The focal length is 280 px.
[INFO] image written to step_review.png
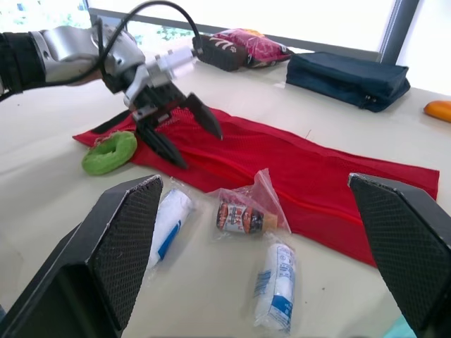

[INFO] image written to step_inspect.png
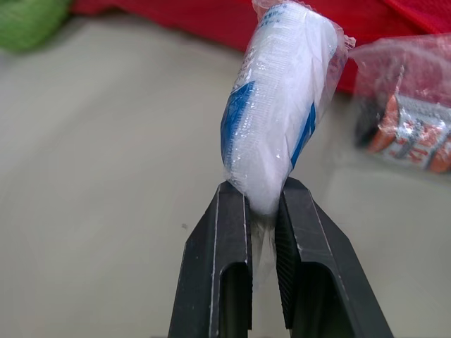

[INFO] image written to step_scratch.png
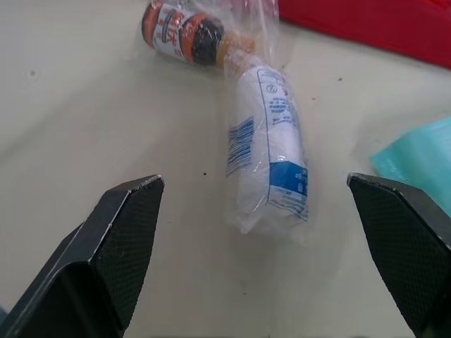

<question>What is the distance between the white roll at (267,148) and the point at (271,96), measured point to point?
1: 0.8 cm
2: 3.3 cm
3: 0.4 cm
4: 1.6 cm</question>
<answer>2</answer>
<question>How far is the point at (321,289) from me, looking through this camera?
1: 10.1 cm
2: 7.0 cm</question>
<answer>1</answer>
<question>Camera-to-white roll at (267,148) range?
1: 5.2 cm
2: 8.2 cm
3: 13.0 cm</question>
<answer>3</answer>
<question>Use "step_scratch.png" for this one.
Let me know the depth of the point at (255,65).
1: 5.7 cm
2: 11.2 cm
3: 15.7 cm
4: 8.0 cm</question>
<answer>3</answer>
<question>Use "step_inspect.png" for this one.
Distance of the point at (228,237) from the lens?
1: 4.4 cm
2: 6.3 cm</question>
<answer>2</answer>
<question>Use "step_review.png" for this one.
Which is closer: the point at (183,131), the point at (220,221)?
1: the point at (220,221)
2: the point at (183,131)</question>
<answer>1</answer>
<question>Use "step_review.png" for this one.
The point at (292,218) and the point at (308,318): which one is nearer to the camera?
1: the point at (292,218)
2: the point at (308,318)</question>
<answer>2</answer>
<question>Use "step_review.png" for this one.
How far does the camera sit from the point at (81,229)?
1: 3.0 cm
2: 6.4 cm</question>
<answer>2</answer>
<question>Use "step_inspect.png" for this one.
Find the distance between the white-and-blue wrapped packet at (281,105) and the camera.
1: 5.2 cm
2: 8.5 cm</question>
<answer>2</answer>
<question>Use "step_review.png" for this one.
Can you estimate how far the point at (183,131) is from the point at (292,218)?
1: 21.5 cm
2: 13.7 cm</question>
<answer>1</answer>
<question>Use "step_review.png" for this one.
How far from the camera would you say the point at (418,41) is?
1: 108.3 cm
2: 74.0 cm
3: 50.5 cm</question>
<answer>2</answer>
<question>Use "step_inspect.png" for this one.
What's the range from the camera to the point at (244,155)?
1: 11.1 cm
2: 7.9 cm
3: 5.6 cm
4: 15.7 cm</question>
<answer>2</answer>
